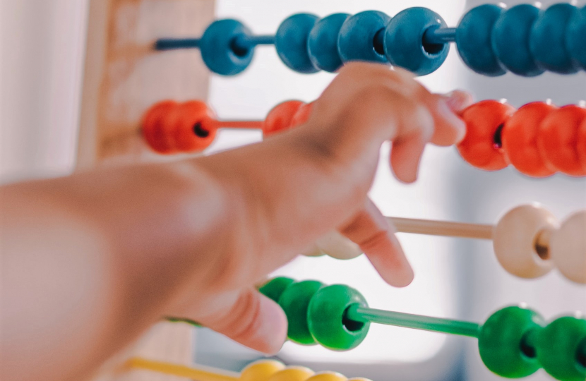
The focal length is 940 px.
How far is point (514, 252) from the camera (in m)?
0.249
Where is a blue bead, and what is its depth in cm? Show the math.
Position in the image: (516, 39)
Edge pixels: (514, 6), (519, 75)
Apparent size = √((519 − 514)² + (75 − 6)²) = 69 px
Physical size ≈ 1.8 cm
Distance = focal length × physical size ÷ apparent size = 940 × 1.8 ÷ 69 = 24.5 cm
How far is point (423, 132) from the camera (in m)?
0.216
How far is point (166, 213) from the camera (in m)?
0.176
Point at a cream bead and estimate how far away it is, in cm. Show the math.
Position in the image: (523, 240)
Edge pixels: (519, 276), (528, 204)
Apparent size = √((528 − 519)² + (276 − 204)²) = 73 px
Physical size ≈ 1.9 cm
Distance = focal length × physical size ÷ apparent size = 940 × 1.9 ÷ 73 = 24.5 cm
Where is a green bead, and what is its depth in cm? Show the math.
Position in the image: (510, 341)
Edge pixels: (504, 376), (516, 306)
Apparent size = √((516 − 504)² + (376 − 306)²) = 71 px
Physical size ≈ 1.9 cm
Distance = focal length × physical size ÷ apparent size = 940 × 1.9 ÷ 71 = 25.2 cm
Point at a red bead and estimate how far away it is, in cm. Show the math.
Position in the image: (527, 139)
Edge pixels: (527, 104), (527, 175)
Apparent size = 175 − 104 = 71 px
Physical size ≈ 2.0 cm
Distance = focal length × physical size ÷ apparent size = 940 × 2.0 ÷ 71 = 26.5 cm
